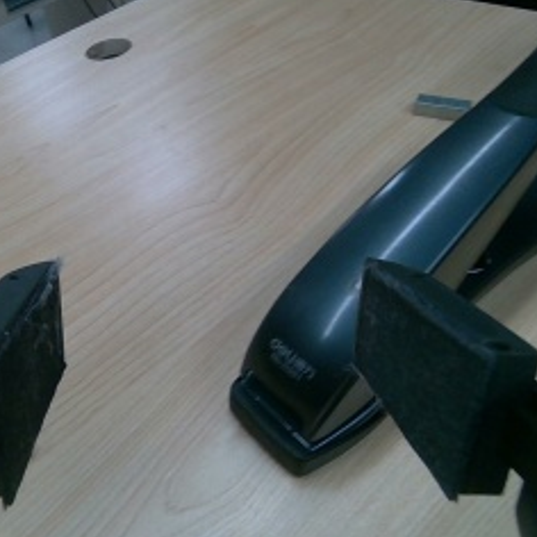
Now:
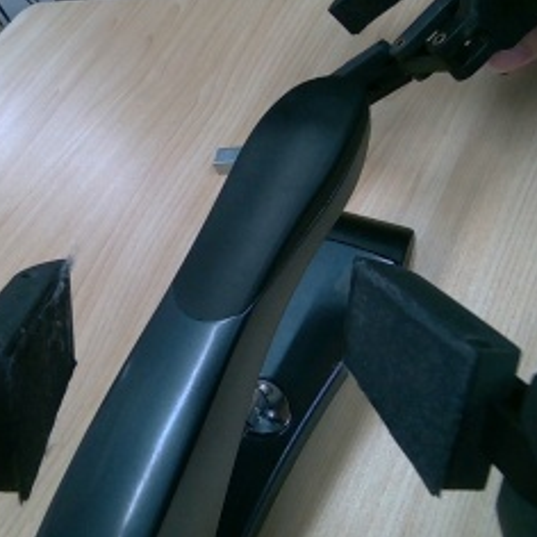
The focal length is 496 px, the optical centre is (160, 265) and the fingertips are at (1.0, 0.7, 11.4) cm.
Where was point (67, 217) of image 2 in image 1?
[259, 112]
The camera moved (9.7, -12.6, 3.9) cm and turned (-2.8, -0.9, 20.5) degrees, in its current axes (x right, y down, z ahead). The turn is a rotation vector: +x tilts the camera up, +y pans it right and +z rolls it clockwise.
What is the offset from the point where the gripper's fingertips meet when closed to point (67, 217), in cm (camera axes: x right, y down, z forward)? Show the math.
In image 1: (259, 112)
Lens distortion: small
Corrected for the turn = (259, 112) rotated by (2.8, 0.9, -20.5) degrees = (203, 58)
Disparity in y = 58 - 217 = -159 px
Pixels from centre = 58 - 265 = -207 px
Depth = (focal length · move down - pixels from centre · move ahead) / disparity = (496 · (-12.6) - (-207) · 3.9) / (-159) = (-6249.6 - (-807.3)) / (-159) = -5442.3 / (-159) = 34.2 cm
Right of the camera = (x - centre x) · depth / focal length = (67 - 160) · 34.2 / 496 = -6.4 cm
Down from the camera = (y - centre y) · depth / focal length = (217 - 265) · 34.2 / 496 = -3.3 cm
Offset = (right, down, depth) - fingertips = (-6.4, -3.3, 34.2) - (1.0, 0.7, 11.4) = (-7.4, -4.0, 22.8) cm
Between the fingers? no
